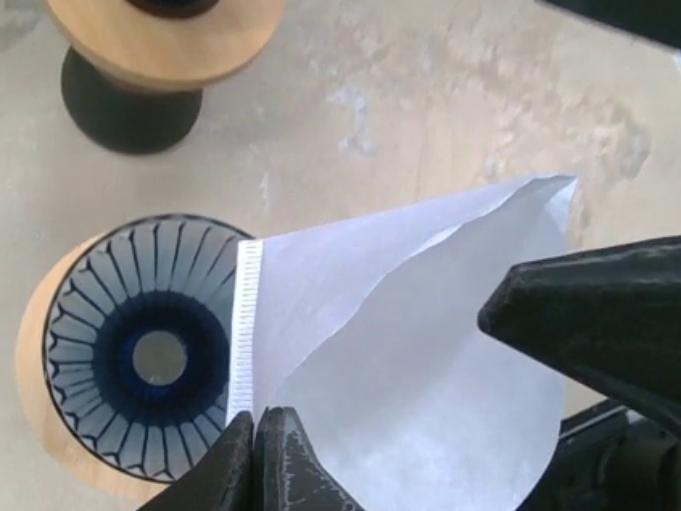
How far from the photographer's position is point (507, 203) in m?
0.145

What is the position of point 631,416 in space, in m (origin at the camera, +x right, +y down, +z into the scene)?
(0.233, 0.130, 0.557)

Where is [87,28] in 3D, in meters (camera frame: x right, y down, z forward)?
(-0.114, -0.102, 0.312)

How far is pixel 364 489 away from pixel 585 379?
7.0 cm

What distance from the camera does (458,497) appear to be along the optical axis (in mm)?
163

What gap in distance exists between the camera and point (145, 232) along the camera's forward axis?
0.245 meters

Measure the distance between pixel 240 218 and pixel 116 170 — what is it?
8.7 centimetres

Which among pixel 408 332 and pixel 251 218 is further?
pixel 251 218

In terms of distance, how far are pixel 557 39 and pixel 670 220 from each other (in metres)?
0.186

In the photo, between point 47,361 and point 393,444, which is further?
point 47,361

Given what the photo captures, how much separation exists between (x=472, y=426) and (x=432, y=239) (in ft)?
0.161

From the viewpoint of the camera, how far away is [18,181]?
42.1cm

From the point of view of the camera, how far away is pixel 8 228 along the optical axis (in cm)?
41.2

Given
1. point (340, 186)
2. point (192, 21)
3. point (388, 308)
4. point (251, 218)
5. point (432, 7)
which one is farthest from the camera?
point (432, 7)

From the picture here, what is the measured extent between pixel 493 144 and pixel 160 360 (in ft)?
1.174

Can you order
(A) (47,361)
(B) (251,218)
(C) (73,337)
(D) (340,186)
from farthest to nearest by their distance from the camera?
(D) (340,186), (B) (251,218), (C) (73,337), (A) (47,361)

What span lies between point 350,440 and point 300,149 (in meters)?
0.368

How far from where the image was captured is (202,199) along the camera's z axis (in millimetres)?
464

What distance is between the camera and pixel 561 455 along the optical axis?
0.521 m

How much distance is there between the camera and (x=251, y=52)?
34.1 cm

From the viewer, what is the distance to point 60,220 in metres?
0.425

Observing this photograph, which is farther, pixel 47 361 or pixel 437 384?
pixel 47 361

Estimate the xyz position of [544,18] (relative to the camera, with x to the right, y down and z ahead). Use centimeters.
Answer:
(17.5, -20.3, 62.0)
